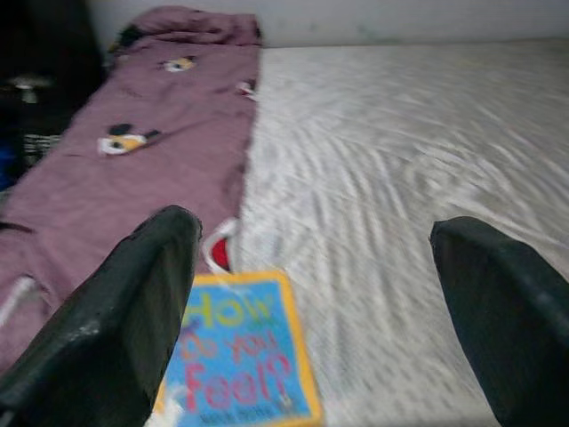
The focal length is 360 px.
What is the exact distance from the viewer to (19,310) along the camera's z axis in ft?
1.190

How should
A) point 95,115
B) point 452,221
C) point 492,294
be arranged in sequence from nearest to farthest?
1. point 492,294
2. point 452,221
3. point 95,115

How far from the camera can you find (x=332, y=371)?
385 mm

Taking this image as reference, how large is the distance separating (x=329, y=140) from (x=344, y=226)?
284 mm

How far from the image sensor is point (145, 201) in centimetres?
58.7

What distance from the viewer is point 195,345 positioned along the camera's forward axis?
385 mm

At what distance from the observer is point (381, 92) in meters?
1.006

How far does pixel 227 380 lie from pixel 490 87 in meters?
1.067

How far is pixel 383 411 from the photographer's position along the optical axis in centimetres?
35.3

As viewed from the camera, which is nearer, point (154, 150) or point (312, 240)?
point (312, 240)

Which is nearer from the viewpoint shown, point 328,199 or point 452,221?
point 452,221

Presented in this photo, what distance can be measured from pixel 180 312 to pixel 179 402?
0.307m

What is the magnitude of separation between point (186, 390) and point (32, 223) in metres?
0.377

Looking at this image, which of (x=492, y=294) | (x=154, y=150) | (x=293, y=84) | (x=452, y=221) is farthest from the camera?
(x=293, y=84)

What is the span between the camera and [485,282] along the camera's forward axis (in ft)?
0.248

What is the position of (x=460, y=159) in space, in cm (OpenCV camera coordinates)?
(35.3, -9.8, 72.3)

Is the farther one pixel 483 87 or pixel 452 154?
pixel 483 87

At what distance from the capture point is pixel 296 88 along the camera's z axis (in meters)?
1.039

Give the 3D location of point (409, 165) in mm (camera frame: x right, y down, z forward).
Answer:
(245, -85, 708)

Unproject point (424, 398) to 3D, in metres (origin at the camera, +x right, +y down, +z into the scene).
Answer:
(0.141, 0.192, 0.362)

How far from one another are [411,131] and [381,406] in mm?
624

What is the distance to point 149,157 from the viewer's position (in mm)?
711

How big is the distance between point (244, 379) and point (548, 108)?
0.996 m
